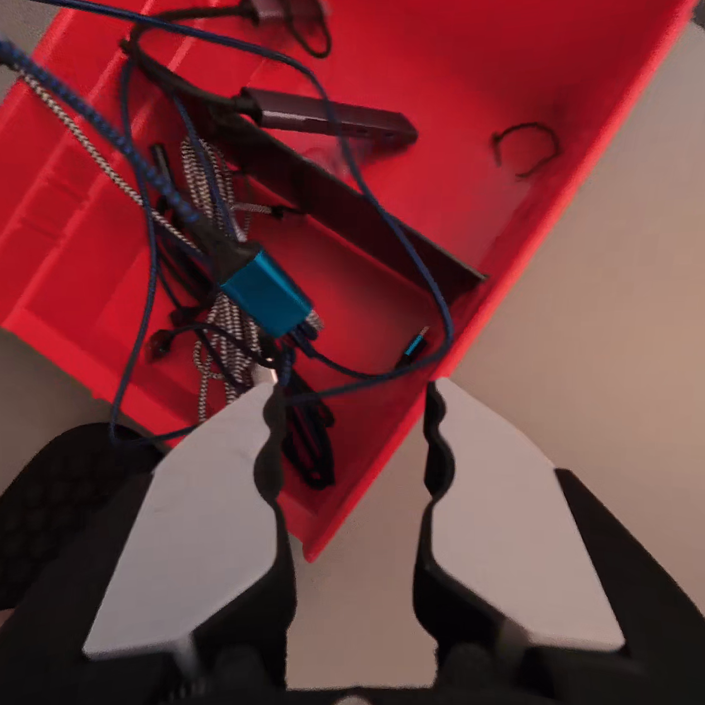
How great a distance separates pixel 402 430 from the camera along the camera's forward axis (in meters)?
0.17

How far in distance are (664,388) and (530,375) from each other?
2.98 inches

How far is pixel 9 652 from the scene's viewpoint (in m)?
0.06

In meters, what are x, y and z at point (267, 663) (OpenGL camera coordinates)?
(-0.051, -0.189, -0.249)

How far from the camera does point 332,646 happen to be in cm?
25.4

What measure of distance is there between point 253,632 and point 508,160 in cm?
28.5

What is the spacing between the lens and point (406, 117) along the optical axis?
0.29m

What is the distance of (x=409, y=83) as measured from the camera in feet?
0.96

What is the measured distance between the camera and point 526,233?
0.619ft

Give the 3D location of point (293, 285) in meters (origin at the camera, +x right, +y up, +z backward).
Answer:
(-0.023, 0.025, -0.185)

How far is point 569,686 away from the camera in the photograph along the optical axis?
51 mm

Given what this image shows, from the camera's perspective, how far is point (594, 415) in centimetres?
25.8

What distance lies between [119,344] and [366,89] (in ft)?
0.72

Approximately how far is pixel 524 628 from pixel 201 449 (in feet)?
0.24

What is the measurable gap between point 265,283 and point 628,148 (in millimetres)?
241

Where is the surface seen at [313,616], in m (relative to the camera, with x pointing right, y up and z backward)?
(-0.024, -0.163, -0.257)

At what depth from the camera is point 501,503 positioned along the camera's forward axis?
8.1cm

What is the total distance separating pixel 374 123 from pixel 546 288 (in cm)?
13.4
